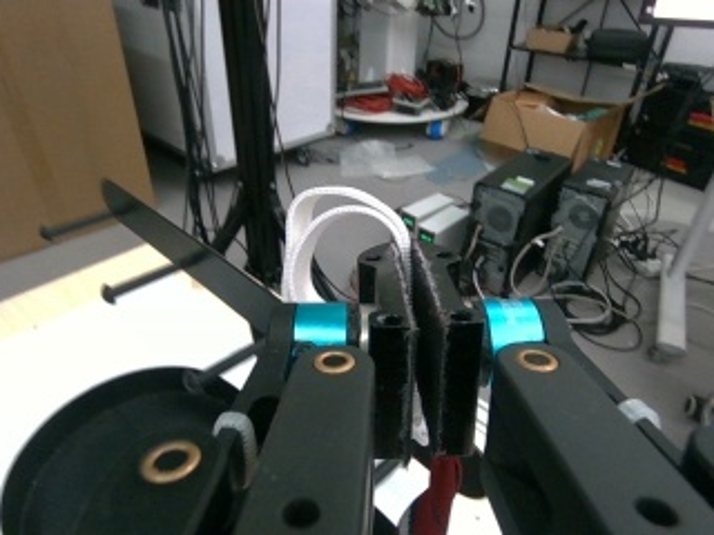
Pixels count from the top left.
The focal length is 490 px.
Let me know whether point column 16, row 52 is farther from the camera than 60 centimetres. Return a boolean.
True
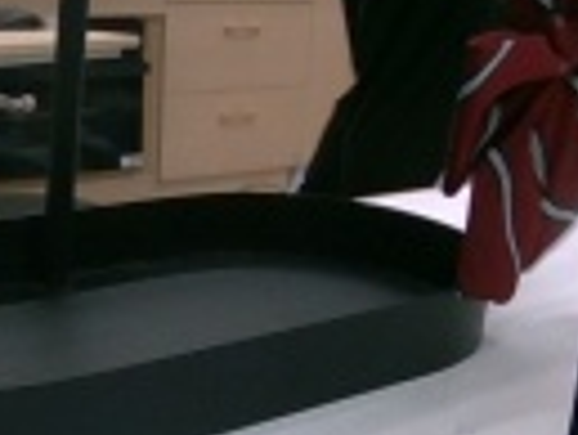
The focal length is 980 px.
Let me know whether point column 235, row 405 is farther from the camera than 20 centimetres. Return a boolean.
True
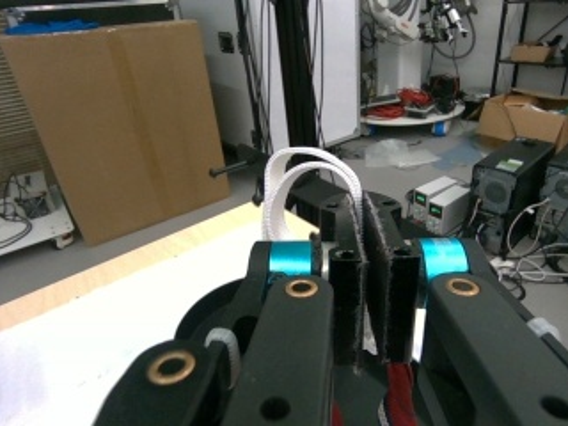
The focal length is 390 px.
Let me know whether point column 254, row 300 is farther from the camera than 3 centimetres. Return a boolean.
True
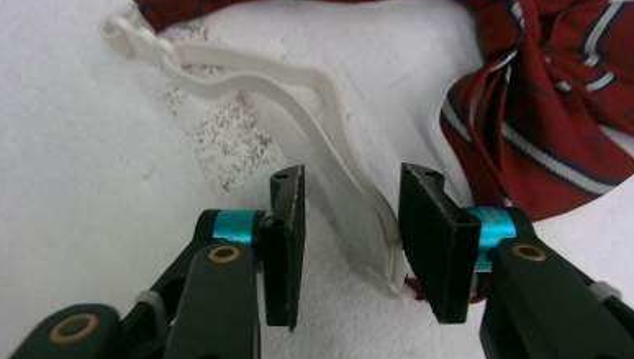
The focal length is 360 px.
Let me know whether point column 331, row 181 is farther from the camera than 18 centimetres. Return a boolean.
False
